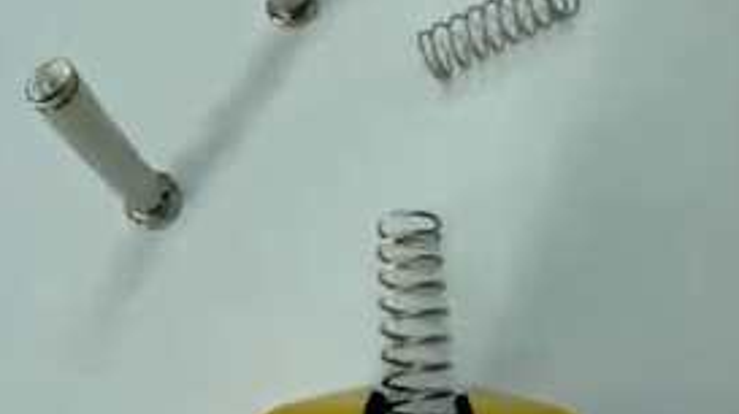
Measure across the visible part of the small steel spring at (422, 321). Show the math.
Real size ~ 1.5 cm
Edge pixels: (381, 324), (445, 320)
Apparent size = sqrt((445 - 381)**2 + (324 - 320)**2) = 64 px
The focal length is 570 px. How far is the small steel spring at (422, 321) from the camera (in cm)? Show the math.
Distance = focal length * real size / apparent size = 570 * 1.5 / 64 = 13.4 cm
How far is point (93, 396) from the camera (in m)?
0.122
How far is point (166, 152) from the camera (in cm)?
15.7
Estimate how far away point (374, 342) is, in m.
0.130
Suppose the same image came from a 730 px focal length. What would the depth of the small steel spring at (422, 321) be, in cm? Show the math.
Distance = focal length * real size / apparent size = 730 * 1.5 / 64 = 17.1 cm
